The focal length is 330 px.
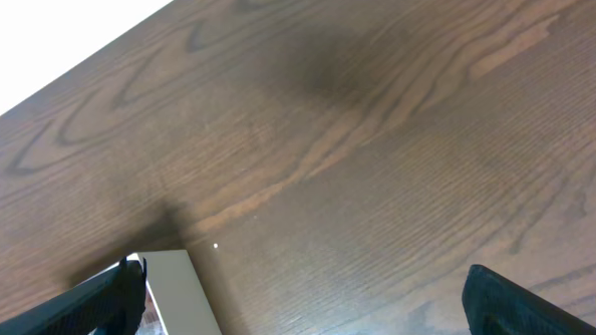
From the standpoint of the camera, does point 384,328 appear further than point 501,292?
Yes

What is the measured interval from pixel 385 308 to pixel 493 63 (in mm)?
301

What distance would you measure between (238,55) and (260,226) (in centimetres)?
23.5

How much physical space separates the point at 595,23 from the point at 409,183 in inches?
10.57

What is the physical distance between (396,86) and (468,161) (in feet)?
0.391

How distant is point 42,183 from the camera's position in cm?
48.1

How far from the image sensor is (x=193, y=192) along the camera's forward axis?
1.385 ft

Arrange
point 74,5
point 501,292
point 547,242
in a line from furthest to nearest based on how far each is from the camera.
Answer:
point 74,5 > point 547,242 > point 501,292

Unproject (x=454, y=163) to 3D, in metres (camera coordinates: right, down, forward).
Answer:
(0.173, -0.004, 0.357)

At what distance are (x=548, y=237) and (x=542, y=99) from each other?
5.83 inches

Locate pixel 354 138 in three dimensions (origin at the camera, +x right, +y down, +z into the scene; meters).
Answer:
(0.068, -0.034, 0.388)

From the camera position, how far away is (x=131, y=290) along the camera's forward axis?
9.1 centimetres

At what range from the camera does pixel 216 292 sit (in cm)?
38.8

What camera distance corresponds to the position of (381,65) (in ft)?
1.311

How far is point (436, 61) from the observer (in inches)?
15.15

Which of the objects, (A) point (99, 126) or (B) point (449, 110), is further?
(A) point (99, 126)

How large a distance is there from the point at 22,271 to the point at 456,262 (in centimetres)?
56.6

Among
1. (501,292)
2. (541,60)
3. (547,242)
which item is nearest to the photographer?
(501,292)

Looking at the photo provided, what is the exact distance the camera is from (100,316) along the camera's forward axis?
7.7 cm

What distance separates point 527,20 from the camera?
14.57 inches

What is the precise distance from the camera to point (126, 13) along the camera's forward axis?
48.9 centimetres

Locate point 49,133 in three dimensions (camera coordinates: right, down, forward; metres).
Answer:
(-0.378, -0.051, 0.498)

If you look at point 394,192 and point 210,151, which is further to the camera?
point 210,151
